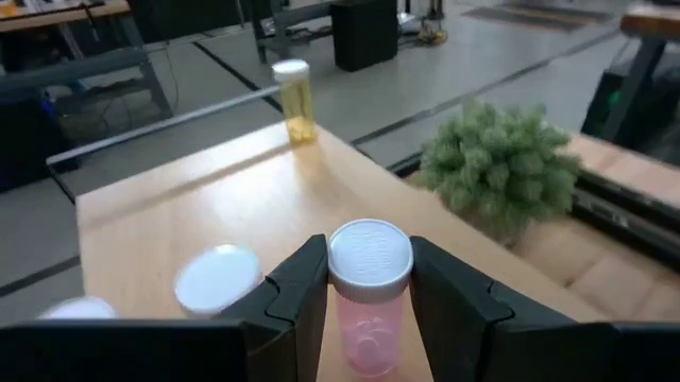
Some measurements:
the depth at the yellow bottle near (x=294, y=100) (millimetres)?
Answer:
The camera is 265 millimetres from the yellow bottle near (x=294, y=100).
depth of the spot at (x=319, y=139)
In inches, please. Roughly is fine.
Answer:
Maybe 11 inches.
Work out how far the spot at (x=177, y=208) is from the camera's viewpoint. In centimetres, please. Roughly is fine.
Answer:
Around 23 centimetres.
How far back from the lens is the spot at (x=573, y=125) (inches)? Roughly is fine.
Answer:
The depth is 82 inches.
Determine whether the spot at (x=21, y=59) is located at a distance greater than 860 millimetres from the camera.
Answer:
yes
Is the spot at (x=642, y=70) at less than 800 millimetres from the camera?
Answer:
no
